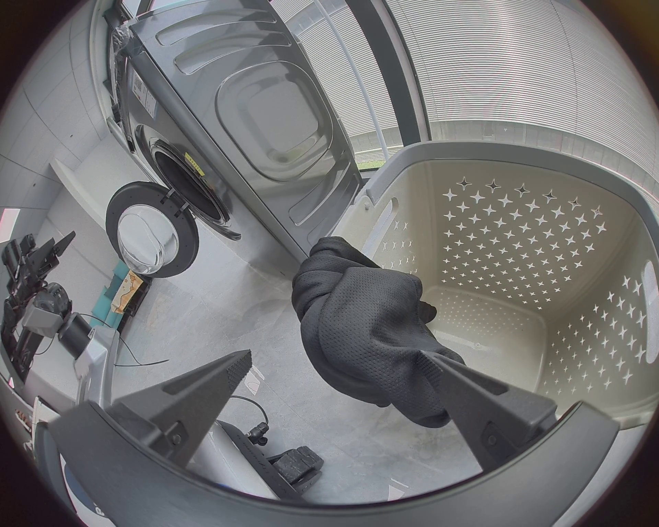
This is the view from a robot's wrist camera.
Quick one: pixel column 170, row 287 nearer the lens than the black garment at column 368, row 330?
nope

